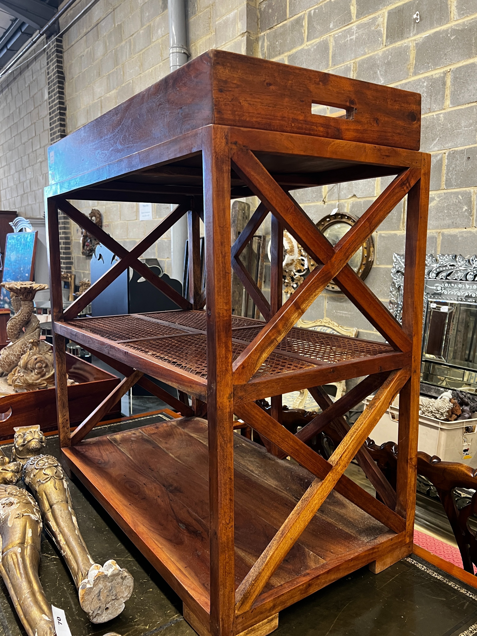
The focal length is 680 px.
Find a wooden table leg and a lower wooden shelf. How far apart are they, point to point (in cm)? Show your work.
Wooden table leg: pixel (415, 336), depth ~ 138.4 cm
Lower wooden shelf: pixel (182, 511), depth ~ 150.0 cm
Gap across the image ~ 62.3 cm
Depth gap = 150.0 - 138.4 = 11.6 cm
Straight-line distance = sqrt(gap across the image**2 + depth gap**2) = sqrt(62.3**2 + 11.6**2) = 63.4 cm
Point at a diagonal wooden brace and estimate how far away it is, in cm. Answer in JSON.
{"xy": [315, 495], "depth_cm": 124.6}
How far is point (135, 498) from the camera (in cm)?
154.8
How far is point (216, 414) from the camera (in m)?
1.12
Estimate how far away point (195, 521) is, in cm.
145.7
